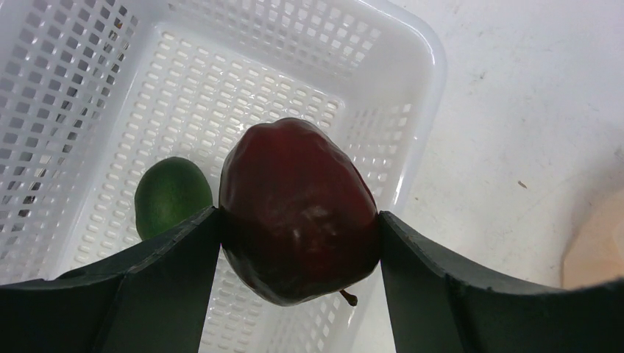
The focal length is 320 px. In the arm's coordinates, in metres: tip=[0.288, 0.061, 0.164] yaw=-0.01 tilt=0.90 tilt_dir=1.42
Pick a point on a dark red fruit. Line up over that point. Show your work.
Dark red fruit: at (302, 238)
Spot straight below the gripper: (299, 216)
Offset right in the image ≈ -0.003 m
Offset up in the image ≈ -0.004 m
Image right, in the arm's axes = (cos(yaw), sin(yaw)) = (cos(-0.01), sin(-0.01)) = (1.000, -0.010)
Image up, in the arm's axes = (-sin(yaw), cos(yaw)) = (0.010, 1.000)
Move = offset right × image right + offset up × image up = -0.003 × (1.000, -0.010) + (-0.004) × (0.010, 1.000) = (-0.003, -0.004) m
Target = tip + move = (0.288, 0.061) + (-0.003, -0.004) = (0.285, 0.057) m
Distance to move = √((-0.003)² + (-0.004)²) = 0.005 m
Lined up before the move (within 0.02 m)? 0.005 < 0.02, so yes
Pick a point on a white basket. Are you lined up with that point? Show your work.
White basket: at (141, 80)
Spot straight below the gripper: (299, 216)
Offset right in the image ≈ -0.120 m
Offset up in the image ≈ 0.104 m
Image right, in the arm's axes = (cos(yaw), sin(yaw)) = (cos(-0.01), sin(-0.01)) = (1.000, -0.010)
Image up, in the arm's axes = (-sin(yaw), cos(yaw)) = (0.010, 1.000)
Move = offset right × image right + offset up × image up = -0.120 × (1.000, -0.010) + 0.104 × (0.010, 1.000) = (-0.119, 0.105) m
Target = tip + move = (0.288, 0.061) + (-0.119, 0.105) = (0.169, 0.166) m
Distance to move = √((-0.119)² + 0.105²) = 0.159 m
Lined up (within 0.02 m)? 0.159 ≥ 0.02, so no
